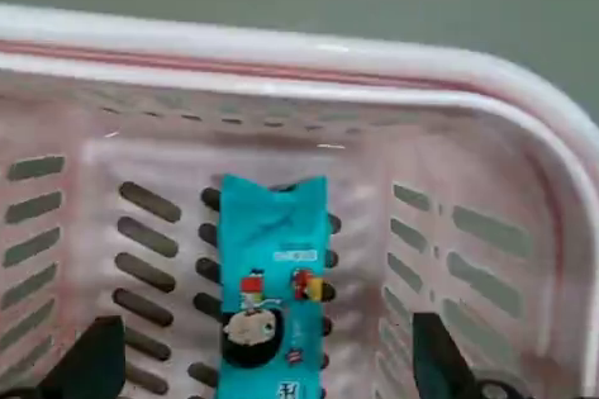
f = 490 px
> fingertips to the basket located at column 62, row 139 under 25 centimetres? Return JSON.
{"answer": true}
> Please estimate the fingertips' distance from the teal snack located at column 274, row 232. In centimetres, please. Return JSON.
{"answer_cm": 6.8}
